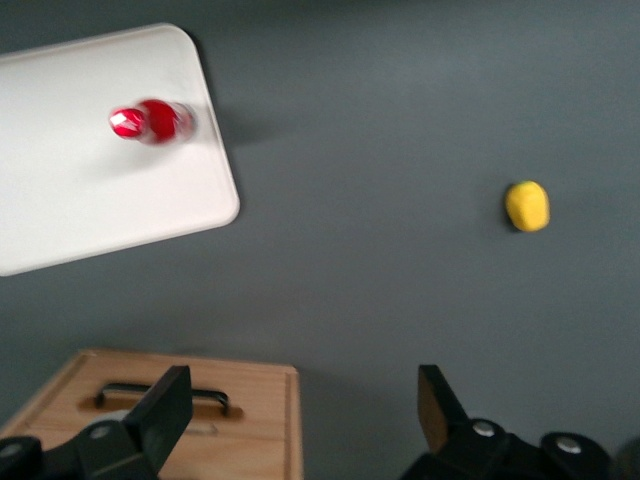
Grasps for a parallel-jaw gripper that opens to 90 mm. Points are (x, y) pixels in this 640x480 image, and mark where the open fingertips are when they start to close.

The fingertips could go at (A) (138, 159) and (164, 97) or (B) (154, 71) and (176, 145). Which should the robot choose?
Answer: A

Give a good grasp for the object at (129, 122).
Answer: [[145, 94], [150, 153]]

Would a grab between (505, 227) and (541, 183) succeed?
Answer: Yes

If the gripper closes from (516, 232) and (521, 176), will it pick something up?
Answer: Yes

